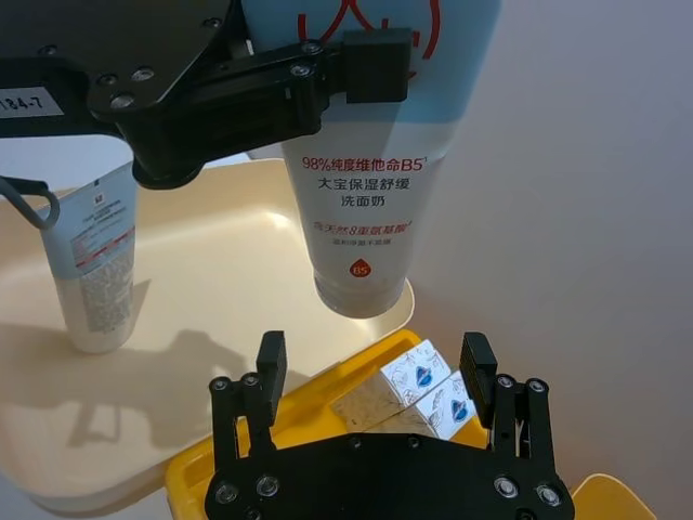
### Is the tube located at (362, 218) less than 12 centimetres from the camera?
no

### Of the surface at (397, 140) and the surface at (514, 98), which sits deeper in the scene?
the surface at (514, 98)

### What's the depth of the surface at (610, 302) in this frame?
approx. 30.2 centimetres

